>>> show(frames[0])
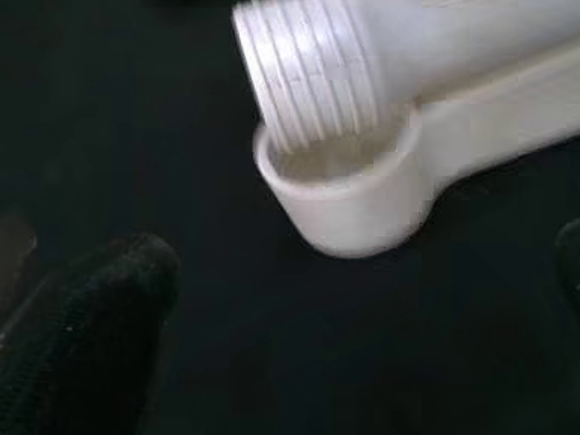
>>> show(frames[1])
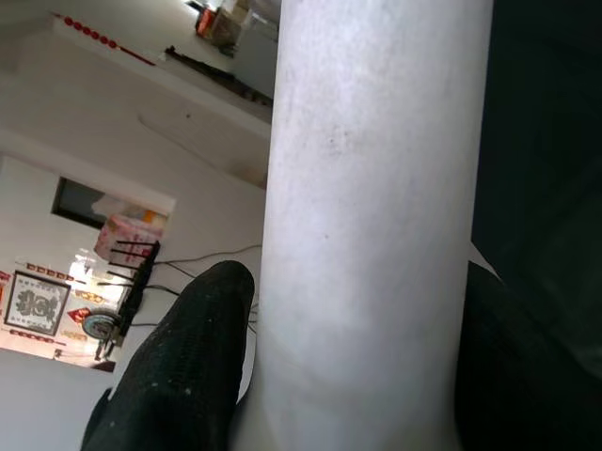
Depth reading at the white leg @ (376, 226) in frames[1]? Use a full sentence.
The depth of the white leg @ (376, 226) in frames[1] is 5.7 centimeters.
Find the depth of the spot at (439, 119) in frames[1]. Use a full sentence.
The spot at (439, 119) in frames[1] appears at a camera distance of 5.8 centimeters.
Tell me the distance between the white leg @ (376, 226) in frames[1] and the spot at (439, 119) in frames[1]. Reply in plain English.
Straight-line distance, the white leg @ (376, 226) in frames[1] to the spot at (439, 119) in frames[1]: 1.9 centimeters.
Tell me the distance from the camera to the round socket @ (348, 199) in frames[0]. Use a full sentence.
Looking through the camera, the round socket @ (348, 199) in frames[0] is about 19.5 centimeters away.
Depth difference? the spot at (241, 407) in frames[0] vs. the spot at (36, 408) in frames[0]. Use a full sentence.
The camera's distance to the spot at (241, 407) in frames[0] is greater than its distance to the spot at (36, 408) in frames[0] by 12.1 centimeters.
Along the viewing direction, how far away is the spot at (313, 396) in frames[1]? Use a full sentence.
The spot at (313, 396) in frames[1] lies at roughly 6.1 centimeters from the camera.
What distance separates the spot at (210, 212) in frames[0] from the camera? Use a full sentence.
The spot at (210, 212) in frames[0] sits 24.3 centimeters from the camera.
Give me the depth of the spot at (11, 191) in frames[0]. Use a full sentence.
From the lens, the spot at (11, 191) in frames[0] is about 29.0 centimeters away.
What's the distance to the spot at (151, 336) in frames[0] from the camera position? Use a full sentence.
Looking through the camera, the spot at (151, 336) in frames[0] is about 9.4 centimeters away.
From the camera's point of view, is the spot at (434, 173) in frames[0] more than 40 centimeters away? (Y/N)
N.
